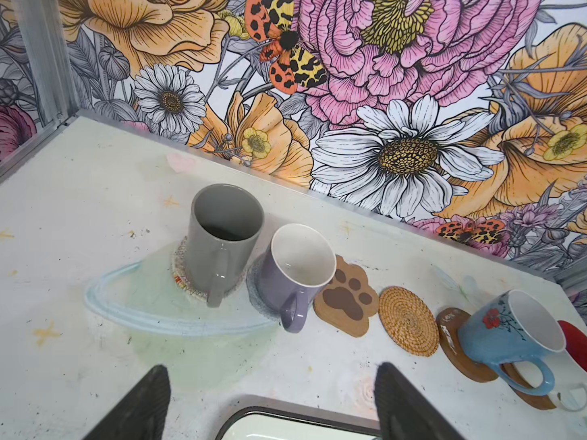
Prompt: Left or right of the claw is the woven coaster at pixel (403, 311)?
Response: My answer: right.

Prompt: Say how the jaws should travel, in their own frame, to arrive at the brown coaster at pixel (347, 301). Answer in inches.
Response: You'd move 4.6 inches right, 7.7 inches down and 10.4 inches forward.

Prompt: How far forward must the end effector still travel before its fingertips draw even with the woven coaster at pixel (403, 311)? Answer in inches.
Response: Roughly 10.9 inches ahead of the tips.

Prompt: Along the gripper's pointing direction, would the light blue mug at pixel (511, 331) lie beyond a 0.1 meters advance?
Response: yes

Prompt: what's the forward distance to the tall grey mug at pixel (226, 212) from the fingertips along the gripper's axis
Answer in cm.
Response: About 25.2 centimeters.

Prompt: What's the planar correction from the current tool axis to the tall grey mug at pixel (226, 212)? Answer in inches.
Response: You'd move 2.2 inches left and 2.0 inches down.

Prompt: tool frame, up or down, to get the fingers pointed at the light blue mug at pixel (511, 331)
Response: It's down.

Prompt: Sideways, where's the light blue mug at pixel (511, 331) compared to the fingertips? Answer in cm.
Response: About 31.5 centimeters right.

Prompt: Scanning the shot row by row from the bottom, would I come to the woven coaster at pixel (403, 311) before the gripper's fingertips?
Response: No.

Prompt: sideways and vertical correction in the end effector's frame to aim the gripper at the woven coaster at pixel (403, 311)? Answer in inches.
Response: Shift 8.6 inches right and 9.0 inches down.

